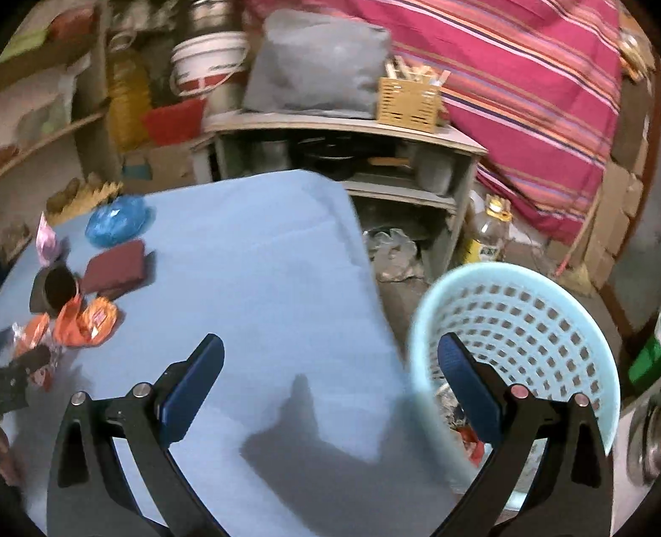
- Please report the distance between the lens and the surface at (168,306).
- Close to 0.212 m.
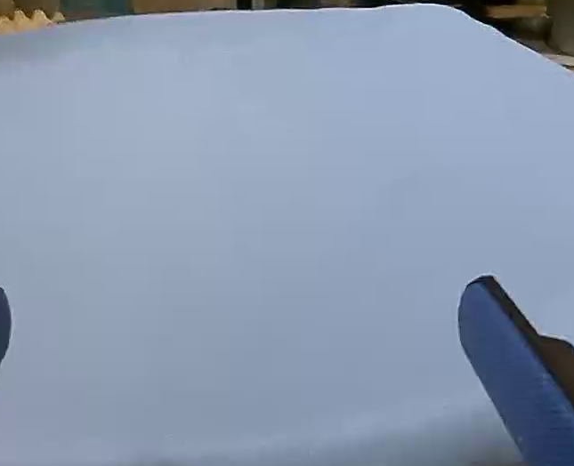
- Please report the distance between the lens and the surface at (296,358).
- Close to 0.206 m.
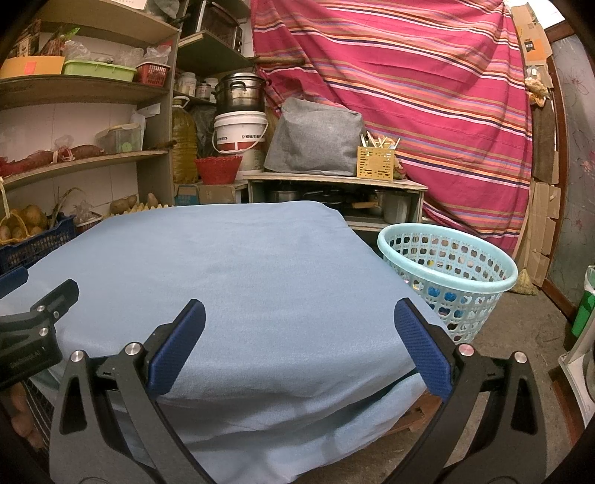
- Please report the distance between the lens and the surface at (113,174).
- Close to 0.800 m.
